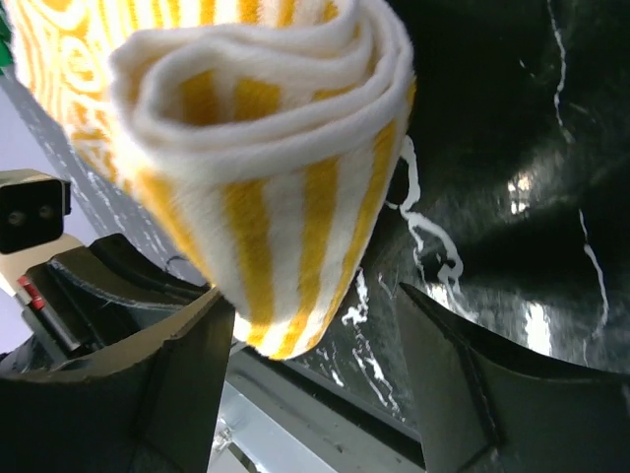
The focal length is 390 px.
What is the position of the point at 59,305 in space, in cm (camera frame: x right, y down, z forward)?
(-13.9, 3.5, 20.5)

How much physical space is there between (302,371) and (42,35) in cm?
28.4

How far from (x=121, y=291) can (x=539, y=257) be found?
0.205 metres

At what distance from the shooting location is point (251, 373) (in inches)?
16.59

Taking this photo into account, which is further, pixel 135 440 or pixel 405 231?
pixel 405 231

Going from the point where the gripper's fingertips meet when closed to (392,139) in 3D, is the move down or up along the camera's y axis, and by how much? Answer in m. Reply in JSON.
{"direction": "up", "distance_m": 0.045}

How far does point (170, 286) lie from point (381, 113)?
7.10 inches

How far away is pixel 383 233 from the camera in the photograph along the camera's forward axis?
0.492 ft

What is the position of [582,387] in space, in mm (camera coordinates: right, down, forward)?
(31, 17, 45)

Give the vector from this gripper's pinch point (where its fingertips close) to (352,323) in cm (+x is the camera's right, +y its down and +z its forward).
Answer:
(2.0, 2.5, 5.6)

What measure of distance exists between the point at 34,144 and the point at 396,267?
737 mm

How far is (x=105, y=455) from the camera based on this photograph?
63 mm

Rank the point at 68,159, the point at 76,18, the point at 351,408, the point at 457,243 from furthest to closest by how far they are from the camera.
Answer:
the point at 68,159 > the point at 351,408 > the point at 76,18 > the point at 457,243

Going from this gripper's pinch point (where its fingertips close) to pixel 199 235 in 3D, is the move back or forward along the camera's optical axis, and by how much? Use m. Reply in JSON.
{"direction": "back", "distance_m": 0.056}

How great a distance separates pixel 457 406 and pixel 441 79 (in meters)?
0.081

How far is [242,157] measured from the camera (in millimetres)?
79

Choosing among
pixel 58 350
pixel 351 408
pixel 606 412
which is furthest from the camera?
pixel 351 408

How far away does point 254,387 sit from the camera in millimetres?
445

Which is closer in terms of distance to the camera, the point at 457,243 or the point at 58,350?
the point at 457,243

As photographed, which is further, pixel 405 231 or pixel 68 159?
pixel 68 159

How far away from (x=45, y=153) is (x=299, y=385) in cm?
60.4

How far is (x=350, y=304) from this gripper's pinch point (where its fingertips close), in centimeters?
5.2

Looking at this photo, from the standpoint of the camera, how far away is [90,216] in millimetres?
658

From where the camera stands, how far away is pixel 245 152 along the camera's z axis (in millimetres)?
79

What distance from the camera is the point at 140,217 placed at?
40.8 centimetres

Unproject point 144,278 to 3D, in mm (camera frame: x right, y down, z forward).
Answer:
(-105, 23, 230)

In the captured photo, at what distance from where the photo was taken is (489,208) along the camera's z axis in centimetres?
11.1
